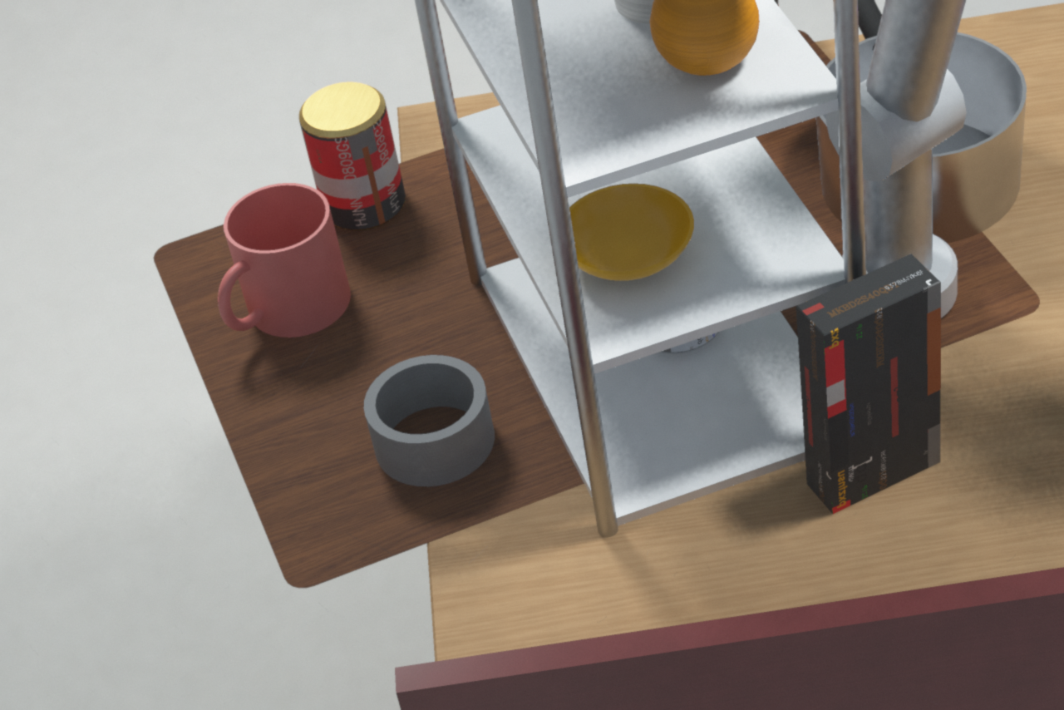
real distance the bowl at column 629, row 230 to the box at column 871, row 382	0.2 m
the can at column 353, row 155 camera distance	1.8 m
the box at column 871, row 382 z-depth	1.5 m
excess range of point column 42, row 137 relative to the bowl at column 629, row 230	1.5 m
